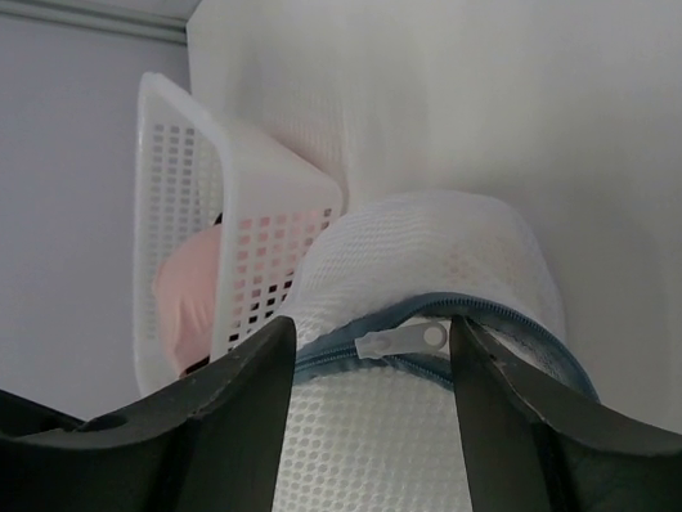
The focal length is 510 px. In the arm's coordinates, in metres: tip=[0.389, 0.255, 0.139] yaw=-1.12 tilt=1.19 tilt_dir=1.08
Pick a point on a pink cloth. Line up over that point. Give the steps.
Pink cloth: at (185, 277)
Going straight down, the gripper lands at: (372, 324)
Error right in the image ≈ -0.309 m
Error up in the image ≈ -0.005 m, after correcting for the viewing angle (in raw pixels, the point is above the landing spot)
Image right, in the arm's axes = (cos(yaw), sin(yaw)) = (cos(-1.12), sin(-1.12)) = (0.436, -0.900)
Image up, in the arm's axes = (-sin(yaw), cos(yaw)) = (0.900, 0.436)
Move = error right · image right + error up · image up = -0.309 · (0.436, -0.900) + (-0.005) · (0.900, 0.436) = (-0.139, 0.276) m
New position = tip + move = (0.389, 0.255) + (-0.139, 0.276) = (0.250, 0.531) m
Length of the move = √((-0.139)² + 0.276²) = 0.309 m
Lined up already (within 0.02 m)? 0.309 ≥ 0.02, so no
